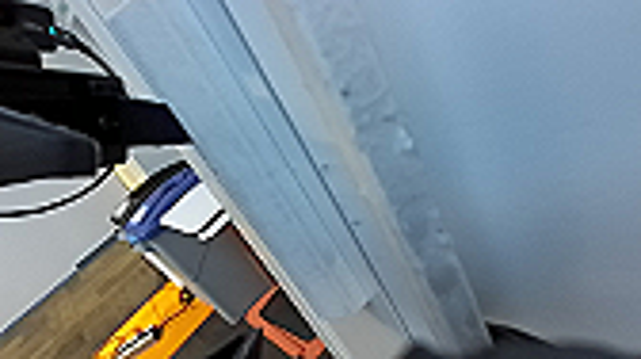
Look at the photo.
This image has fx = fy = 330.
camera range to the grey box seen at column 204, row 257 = 4.5 feet
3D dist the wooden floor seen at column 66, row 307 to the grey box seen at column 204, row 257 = 6.0 feet
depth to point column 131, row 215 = 4.6 feet
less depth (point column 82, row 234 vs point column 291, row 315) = point column 291, row 315
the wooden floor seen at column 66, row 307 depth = 7.9 feet
